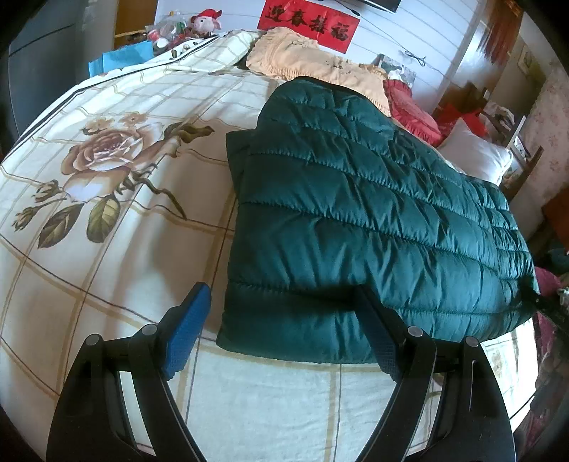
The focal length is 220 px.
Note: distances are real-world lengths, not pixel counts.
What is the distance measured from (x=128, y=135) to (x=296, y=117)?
0.829 feet

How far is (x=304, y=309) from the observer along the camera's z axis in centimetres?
11.3

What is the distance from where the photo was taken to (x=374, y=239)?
12.6 centimetres

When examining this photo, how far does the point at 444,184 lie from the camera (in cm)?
16.1

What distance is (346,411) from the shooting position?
0.120 metres

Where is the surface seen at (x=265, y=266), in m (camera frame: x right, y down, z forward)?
(-0.008, 0.018, 0.115)

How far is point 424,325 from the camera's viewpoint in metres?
0.116

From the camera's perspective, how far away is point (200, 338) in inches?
5.20

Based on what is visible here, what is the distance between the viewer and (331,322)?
0.113 m

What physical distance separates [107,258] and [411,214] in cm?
24.1

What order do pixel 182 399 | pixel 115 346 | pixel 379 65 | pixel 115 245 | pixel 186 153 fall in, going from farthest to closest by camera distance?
pixel 379 65, pixel 186 153, pixel 115 245, pixel 182 399, pixel 115 346

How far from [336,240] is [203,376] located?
0.124 meters

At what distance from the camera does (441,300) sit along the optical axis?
12.0cm

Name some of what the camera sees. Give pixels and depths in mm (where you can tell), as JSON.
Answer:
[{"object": "floral bedspread", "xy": [107, 199], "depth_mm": 172}, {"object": "blue bag", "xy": [121, 60]}]

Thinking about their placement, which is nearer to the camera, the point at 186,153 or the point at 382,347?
the point at 382,347

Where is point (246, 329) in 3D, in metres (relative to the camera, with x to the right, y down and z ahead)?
(-0.019, 0.053, 0.110)

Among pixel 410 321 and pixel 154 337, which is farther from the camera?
pixel 410 321

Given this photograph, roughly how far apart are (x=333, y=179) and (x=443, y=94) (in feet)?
4.725
